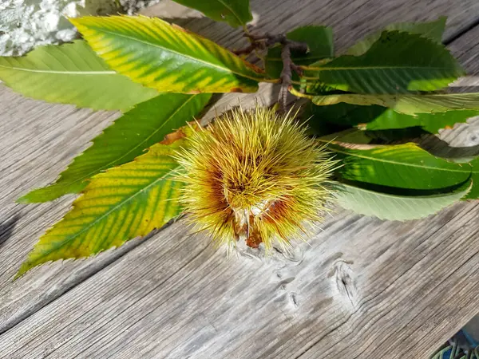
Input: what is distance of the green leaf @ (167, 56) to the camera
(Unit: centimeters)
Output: About 34.7 cm
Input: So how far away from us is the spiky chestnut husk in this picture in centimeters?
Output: About 33.0 cm
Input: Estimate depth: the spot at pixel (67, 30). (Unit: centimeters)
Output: About 40.6 cm
